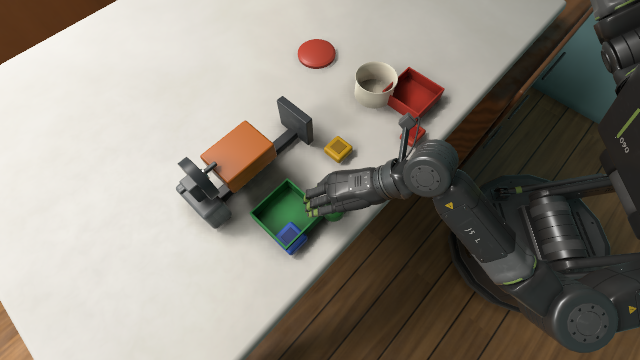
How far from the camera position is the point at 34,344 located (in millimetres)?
571

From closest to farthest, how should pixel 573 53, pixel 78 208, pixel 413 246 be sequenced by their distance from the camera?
pixel 78 208 < pixel 413 246 < pixel 573 53

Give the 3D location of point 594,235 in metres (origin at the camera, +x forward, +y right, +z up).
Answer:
(1.178, 1.022, -0.207)

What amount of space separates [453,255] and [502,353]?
400mm

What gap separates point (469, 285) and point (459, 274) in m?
0.071

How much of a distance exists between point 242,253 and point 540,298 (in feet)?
1.665

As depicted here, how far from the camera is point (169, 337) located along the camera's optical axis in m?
0.573

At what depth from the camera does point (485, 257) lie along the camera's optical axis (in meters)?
0.468

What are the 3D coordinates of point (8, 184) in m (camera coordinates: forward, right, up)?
(0.712, -0.701, -0.010)

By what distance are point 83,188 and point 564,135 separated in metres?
2.065

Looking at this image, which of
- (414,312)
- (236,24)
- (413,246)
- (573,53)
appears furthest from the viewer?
(573,53)

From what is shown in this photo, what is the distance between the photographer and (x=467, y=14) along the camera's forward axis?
0.934 metres

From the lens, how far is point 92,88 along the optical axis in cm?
83.1

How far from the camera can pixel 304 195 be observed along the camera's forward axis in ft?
2.149

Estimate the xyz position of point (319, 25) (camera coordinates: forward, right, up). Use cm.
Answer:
(92.2, -0.1, 45.0)

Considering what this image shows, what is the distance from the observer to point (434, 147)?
458mm

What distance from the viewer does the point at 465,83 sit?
2.690 ft

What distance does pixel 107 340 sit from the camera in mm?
572

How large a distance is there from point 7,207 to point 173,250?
1.292 ft

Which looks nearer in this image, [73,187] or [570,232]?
[73,187]

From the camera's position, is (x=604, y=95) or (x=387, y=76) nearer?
(x=387, y=76)

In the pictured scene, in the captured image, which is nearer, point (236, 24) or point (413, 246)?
point (236, 24)

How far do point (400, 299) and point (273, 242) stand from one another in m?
0.887
